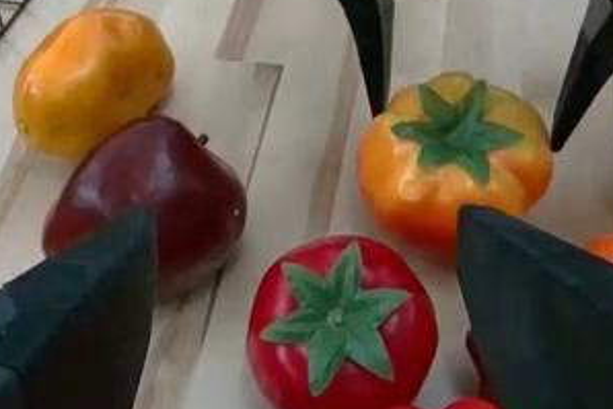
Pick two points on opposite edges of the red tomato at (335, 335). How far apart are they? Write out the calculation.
Real span ≈ 6.7 cm
Edge pixels: (257, 384), (421, 282)
Span in the image = √((421 - 257)² + (384 - 282)²) = 193 px
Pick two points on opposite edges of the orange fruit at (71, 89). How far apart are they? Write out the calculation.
Real span ≈ 8.7 cm
Edge pixels: (17, 125), (160, 32)
Span in the image = √((160 - 17)² + (125 - 32)²) = 171 px
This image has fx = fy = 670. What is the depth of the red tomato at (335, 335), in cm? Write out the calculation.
Depth = focal length · real span / span in the image = 670 · 6.7 / 193 = 23.3 cm
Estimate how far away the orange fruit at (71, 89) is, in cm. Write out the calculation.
Depth = focal length · real span / span in the image = 670 · 8.7 / 171 = 34.1 cm
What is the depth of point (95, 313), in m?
0.075
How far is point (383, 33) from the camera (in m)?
0.293
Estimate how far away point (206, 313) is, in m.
0.296
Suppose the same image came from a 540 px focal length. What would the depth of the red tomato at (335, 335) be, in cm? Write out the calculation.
Depth = focal length · real span / span in the image = 540 · 6.7 / 193 = 18.7 cm
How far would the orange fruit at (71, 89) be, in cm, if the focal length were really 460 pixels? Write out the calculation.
Depth = focal length · real span / span in the image = 460 · 8.7 / 171 = 23.4 cm
